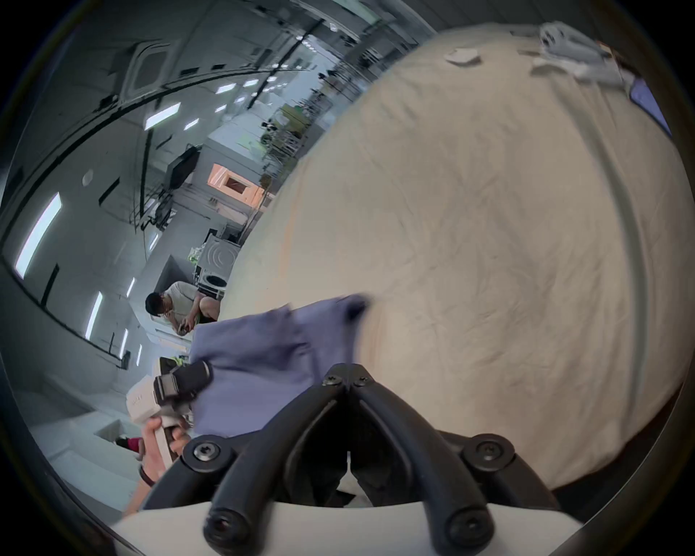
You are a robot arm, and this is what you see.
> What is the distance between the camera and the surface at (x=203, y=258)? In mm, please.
About 2408 mm.
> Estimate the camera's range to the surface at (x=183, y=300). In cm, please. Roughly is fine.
Roughly 147 cm.
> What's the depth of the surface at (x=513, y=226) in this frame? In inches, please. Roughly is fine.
About 5 in from the camera.
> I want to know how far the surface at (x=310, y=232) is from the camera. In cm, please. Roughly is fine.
Its depth is about 44 cm.
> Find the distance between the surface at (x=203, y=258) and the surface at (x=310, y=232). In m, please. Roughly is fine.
Close to 2.75 m.
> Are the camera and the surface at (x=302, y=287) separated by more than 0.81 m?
nope
